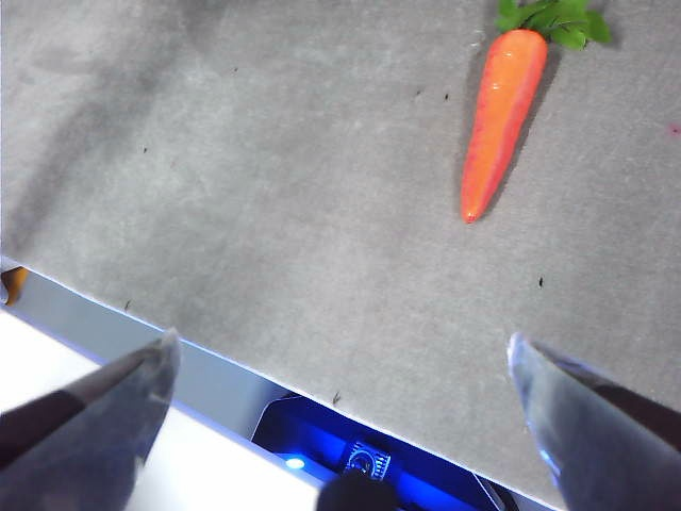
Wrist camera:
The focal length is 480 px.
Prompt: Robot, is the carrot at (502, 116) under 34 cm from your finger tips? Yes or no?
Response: yes

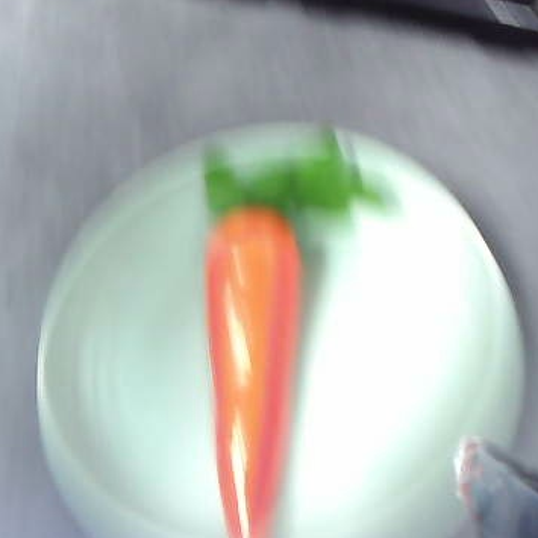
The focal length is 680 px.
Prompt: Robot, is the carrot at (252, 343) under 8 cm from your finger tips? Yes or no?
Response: no

